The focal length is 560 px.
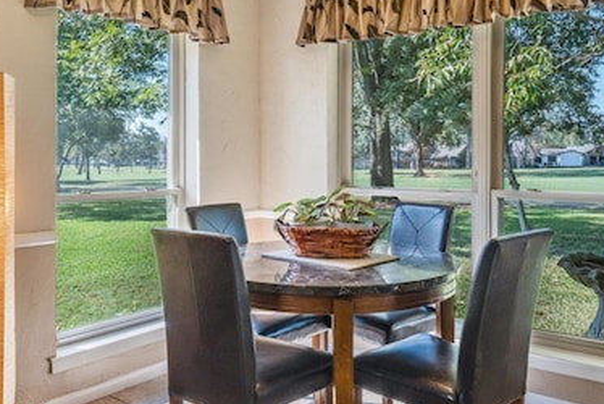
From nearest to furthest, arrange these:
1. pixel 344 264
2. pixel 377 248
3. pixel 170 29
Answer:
pixel 344 264, pixel 377 248, pixel 170 29

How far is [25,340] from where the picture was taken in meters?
2.67

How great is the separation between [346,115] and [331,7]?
0.70 metres

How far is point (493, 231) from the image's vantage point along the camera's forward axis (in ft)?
10.3

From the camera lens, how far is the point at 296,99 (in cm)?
378

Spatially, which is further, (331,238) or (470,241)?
(470,241)

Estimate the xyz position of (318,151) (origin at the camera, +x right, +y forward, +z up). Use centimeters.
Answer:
(11, 370, 34)

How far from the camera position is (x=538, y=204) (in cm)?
301

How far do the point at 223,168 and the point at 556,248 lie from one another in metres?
2.03

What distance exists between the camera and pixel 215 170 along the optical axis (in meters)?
3.66

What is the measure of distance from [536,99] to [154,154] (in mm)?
2209

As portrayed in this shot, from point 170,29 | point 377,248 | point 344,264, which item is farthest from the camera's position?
point 170,29

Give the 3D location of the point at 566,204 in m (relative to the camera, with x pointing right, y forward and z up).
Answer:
(1.35, 2.93, -0.01)

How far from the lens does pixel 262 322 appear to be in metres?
2.67

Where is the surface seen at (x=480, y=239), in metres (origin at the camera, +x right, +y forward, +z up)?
(0.99, 3.17, -0.21)

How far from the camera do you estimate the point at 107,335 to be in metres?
3.19

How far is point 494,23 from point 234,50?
1.66m

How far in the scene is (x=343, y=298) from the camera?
1.87 meters

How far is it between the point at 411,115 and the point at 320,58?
0.72 metres

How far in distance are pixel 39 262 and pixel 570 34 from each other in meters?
2.89

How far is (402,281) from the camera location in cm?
192

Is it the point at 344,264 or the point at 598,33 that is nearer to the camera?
the point at 344,264

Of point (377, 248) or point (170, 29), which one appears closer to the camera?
point (377, 248)
